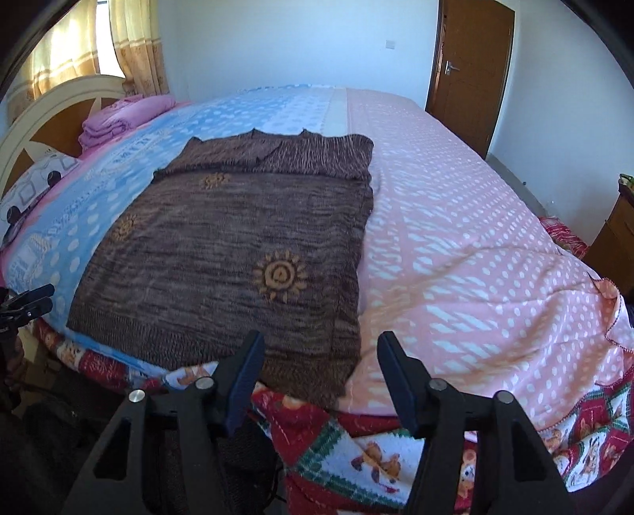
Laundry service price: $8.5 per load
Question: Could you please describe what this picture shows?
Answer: A dark knit garment lies spread out on a bed with pink and blue covers in a bedroom, with black gripper jaws in the foreground.

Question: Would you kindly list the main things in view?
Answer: Bed, knit garment, blankets, pillow, door, curtains, gripper jaws

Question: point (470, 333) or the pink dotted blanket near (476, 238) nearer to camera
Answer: point (470, 333)

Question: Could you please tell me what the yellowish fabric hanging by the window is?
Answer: It is a pair of curtains.

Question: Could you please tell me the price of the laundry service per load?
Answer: $8.5 per load

